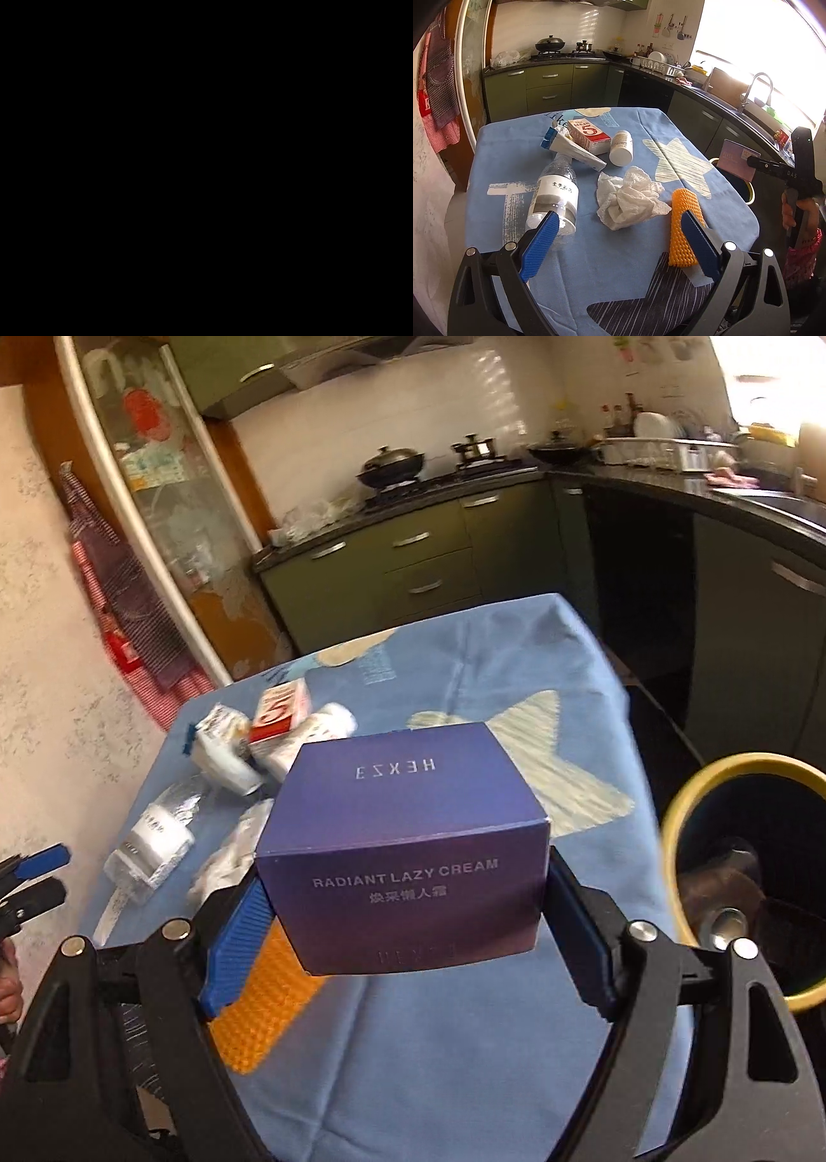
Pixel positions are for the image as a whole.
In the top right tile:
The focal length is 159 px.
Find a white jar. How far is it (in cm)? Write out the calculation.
Pixel: (622, 151)
Edges: (610, 148), (632, 148)
Size in pixels = 632 - 610 = 22 px
Physical size ≈ 4.5 cm
Distance from the camera = focal length * physical size / size in pixels = 159 * 4.5 / 22 = 32.5 cm
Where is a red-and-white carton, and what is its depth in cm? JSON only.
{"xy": [588, 137], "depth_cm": 31.8}
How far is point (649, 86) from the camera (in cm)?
113.1
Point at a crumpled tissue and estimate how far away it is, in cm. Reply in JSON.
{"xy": [629, 196], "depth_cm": 24.2}
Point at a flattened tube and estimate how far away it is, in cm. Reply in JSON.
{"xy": [573, 150], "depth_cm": 27.3}
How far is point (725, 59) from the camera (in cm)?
94.7
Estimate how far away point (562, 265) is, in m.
0.175
